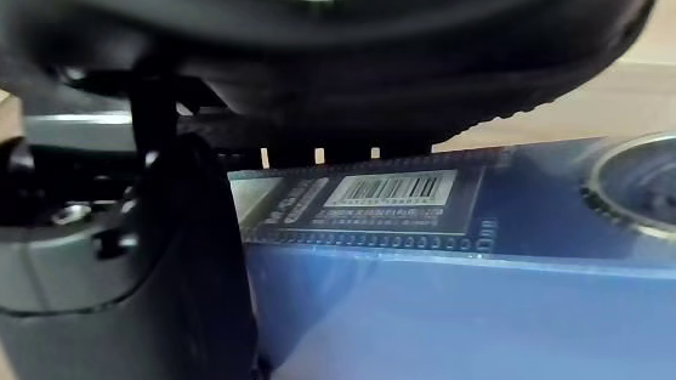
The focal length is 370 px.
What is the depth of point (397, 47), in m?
0.051
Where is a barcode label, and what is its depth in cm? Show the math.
Location: (415, 188)
Opposite edges: (335, 189), (450, 188)
Span in the image = √((450 - 335)² + (189 - 188)²) = 115 px
Real span ≈ 2.6 cm
Distance = focal length × real span / span in the image = 370 × 2.6 / 115 = 8.4 cm
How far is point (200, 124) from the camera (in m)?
0.084
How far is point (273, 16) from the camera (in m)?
0.045
